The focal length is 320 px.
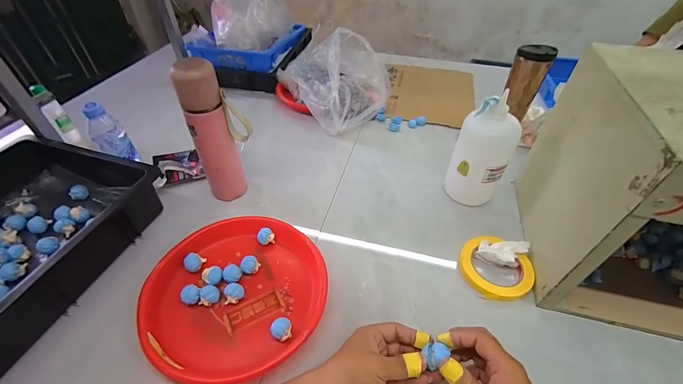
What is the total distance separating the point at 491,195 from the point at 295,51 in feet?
2.367

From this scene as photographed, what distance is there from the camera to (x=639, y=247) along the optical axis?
51.3cm

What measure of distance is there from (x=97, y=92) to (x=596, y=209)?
1202mm

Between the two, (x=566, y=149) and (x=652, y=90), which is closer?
(x=652, y=90)

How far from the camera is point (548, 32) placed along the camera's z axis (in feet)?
6.015

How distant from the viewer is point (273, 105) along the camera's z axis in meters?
0.855

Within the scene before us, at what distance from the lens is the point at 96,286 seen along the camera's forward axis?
0.483m

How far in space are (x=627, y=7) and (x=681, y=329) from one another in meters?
1.885

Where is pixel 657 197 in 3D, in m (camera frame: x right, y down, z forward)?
(0.301, 0.006, 0.301)

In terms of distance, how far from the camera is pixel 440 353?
1.177 feet

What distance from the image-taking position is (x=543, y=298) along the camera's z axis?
17.91 inches

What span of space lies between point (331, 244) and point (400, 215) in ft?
0.483

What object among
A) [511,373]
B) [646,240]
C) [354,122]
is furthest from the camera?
[354,122]

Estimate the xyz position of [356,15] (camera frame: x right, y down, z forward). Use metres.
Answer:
(0.098, -1.129, 2.018)

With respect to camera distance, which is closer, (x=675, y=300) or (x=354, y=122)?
(x=675, y=300)

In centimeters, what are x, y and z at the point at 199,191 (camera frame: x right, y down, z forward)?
(-28.1, -0.1, 62.6)

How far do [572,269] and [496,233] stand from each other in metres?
0.166

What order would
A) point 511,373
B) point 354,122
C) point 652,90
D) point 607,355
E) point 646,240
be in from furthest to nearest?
point 354,122
point 646,240
point 607,355
point 652,90
point 511,373

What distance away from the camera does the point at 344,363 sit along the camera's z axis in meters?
0.346

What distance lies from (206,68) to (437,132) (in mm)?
538

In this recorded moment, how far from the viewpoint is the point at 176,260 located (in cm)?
49.1

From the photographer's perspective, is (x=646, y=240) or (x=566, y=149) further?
(x=646, y=240)

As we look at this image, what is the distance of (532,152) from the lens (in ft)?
1.953
